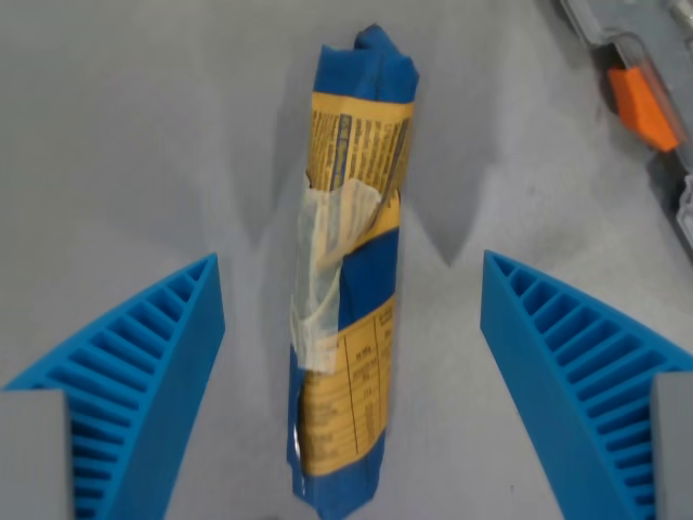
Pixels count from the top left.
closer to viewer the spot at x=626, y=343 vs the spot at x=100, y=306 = the spot at x=626, y=343
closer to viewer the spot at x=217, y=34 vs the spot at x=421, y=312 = the spot at x=217, y=34
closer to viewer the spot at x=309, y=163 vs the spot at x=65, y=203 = the spot at x=309, y=163
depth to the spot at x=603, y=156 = 20.7 centimetres
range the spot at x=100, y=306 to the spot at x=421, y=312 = 11.0 centimetres
